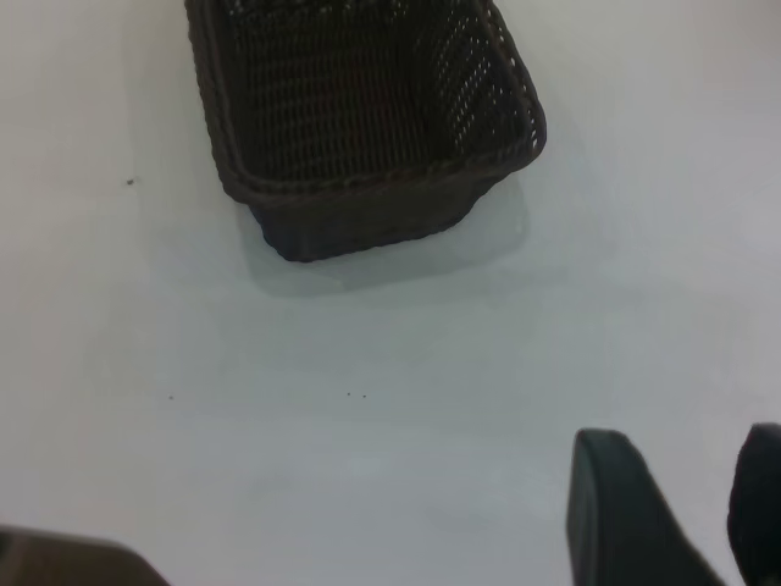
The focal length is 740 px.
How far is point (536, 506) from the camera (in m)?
0.434
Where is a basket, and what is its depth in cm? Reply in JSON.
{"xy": [365, 122], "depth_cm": 57.2}
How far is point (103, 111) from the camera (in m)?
0.571
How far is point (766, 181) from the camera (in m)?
0.565
